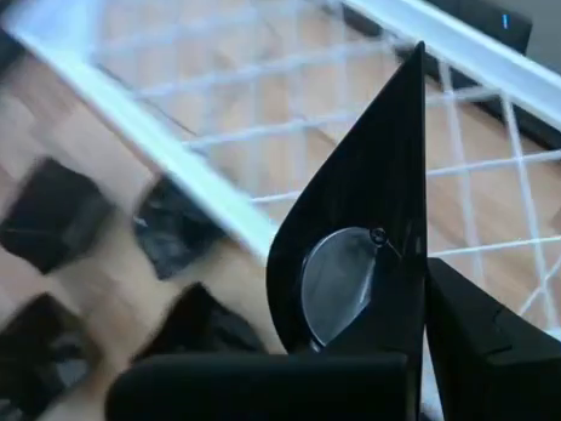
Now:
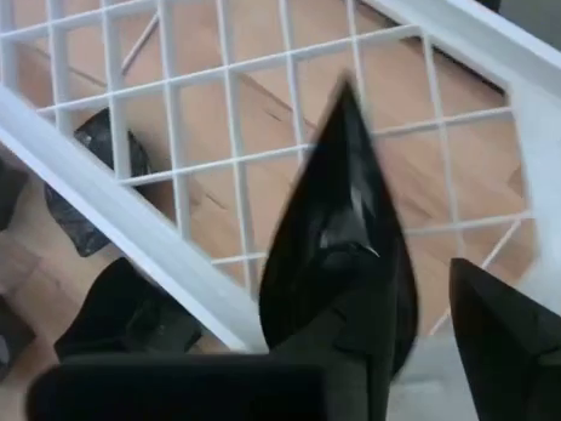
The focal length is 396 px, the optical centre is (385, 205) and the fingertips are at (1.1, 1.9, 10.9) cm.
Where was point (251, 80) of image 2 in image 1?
[323, 135]
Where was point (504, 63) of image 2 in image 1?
out of view
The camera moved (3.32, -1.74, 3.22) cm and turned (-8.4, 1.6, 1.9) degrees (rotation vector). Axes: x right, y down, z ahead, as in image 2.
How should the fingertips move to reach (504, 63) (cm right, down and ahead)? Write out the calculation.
Match in image 1: out of view, so can't triangulate
Depth: about 12.8 cm
Right of the camera = (x - centre x) * depth / focal length = (504 - 385) * 12.8 / 396 = 3.8 cm
Down from the camera = (y - centre y) * depth / focal length = (63 - 205) * 12.8 / 396 = -4.6 cm
From the fingertips = (right, down, depth) - fingertips = (3.8, -4.6, 12.8) - (1.1, 1.9, 10.9) = (2.7, -6.5, 1.9) cm
Between the fingers? no
